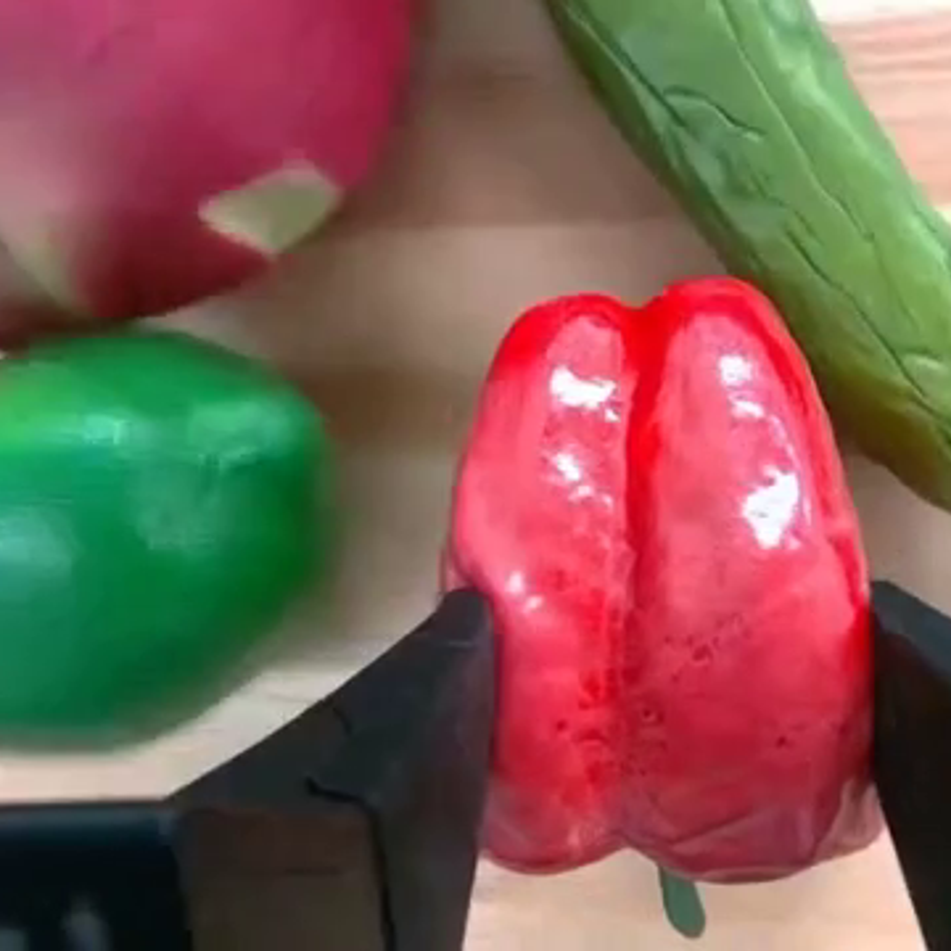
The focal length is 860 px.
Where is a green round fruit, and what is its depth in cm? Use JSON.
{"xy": [88, 516], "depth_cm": 11.7}
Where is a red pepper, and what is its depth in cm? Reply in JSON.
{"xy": [659, 529], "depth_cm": 9.8}
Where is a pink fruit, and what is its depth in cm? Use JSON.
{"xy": [30, 167], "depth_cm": 10.9}
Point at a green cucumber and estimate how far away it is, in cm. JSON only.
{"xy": [717, 75], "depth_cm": 12.9}
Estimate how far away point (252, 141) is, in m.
0.118
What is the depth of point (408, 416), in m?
0.174
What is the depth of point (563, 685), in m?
0.096
